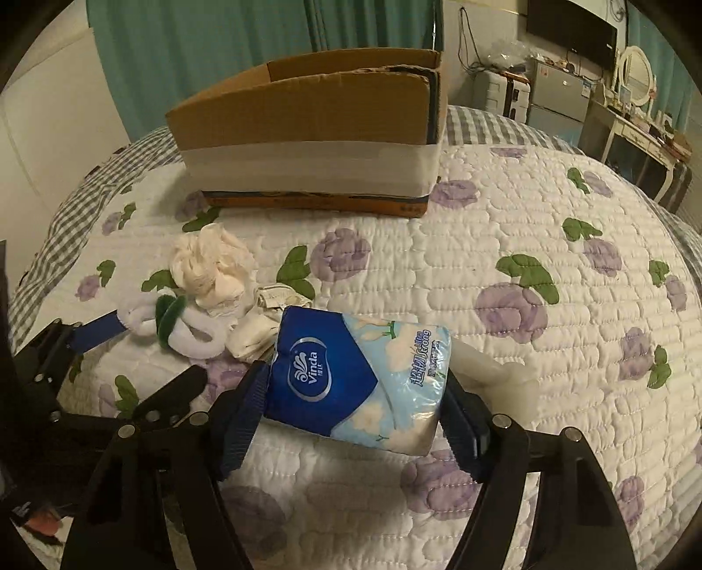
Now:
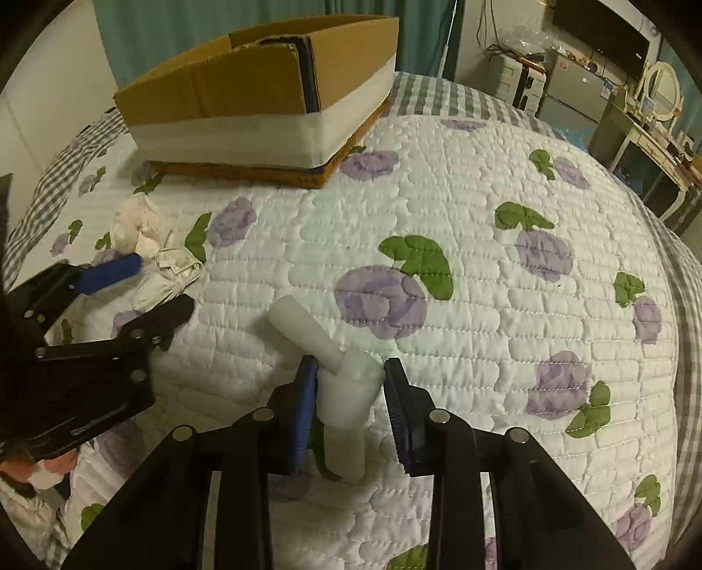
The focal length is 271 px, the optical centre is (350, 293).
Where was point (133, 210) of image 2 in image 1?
[209, 244]
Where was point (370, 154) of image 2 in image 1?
[449, 184]
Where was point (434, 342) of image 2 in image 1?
[557, 338]
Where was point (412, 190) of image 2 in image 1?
[500, 215]
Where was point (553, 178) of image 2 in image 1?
[588, 191]
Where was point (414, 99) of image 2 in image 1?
[458, 129]
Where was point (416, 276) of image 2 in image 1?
[531, 288]
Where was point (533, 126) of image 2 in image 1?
[555, 144]
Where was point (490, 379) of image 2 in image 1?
[594, 359]
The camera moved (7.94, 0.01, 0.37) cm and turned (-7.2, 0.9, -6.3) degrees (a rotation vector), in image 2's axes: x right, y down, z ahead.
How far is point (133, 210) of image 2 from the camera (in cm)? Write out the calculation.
Same point in image 1: (209, 244)
Lens distortion: too large to triangulate
Depth by eye ~ 15.8 cm
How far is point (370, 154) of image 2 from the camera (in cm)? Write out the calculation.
Same point in image 1: (449, 184)
Lens distortion: too large to triangulate
Depth by eye ~ 19.6 cm
